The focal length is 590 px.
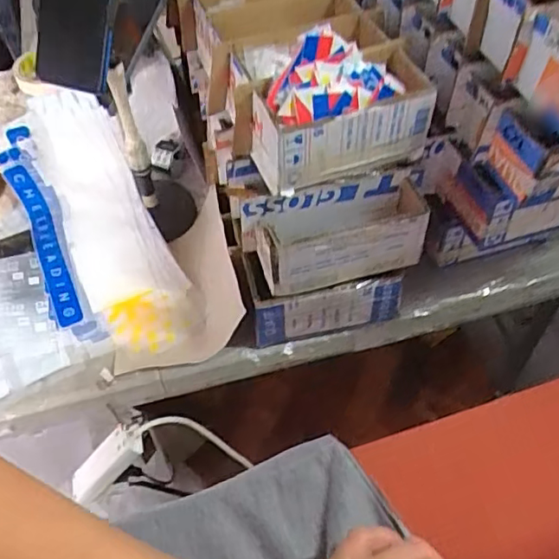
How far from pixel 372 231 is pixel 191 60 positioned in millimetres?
361

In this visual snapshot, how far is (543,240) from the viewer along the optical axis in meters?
0.706

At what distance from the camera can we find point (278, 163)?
521 mm

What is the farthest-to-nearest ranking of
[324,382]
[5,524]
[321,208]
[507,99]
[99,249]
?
[324,382]
[99,249]
[321,208]
[507,99]
[5,524]

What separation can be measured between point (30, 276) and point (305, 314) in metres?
0.341

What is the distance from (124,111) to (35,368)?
293 mm

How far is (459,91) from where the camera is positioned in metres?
0.563

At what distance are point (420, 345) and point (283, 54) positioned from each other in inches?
38.09

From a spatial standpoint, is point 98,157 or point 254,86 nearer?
point 254,86

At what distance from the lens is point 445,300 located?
0.669 m

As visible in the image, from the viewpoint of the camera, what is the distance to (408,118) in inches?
20.58

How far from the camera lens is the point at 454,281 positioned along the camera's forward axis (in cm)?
68.6

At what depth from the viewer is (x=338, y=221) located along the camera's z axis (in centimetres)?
59.7

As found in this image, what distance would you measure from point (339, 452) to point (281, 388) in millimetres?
1097

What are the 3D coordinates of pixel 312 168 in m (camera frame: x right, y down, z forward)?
(0.030, -0.101, 0.531)

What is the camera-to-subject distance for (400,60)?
55.0 cm

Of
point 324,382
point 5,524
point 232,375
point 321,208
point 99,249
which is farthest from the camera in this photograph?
point 324,382

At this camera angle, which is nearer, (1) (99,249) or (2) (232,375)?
(2) (232,375)

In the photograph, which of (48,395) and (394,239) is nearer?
(394,239)

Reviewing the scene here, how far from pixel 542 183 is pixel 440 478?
10.59 inches

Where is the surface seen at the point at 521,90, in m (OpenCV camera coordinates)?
(0.202, -0.158, 0.491)

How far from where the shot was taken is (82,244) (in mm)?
737

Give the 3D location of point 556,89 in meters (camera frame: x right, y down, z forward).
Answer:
(0.211, -0.144, 0.447)
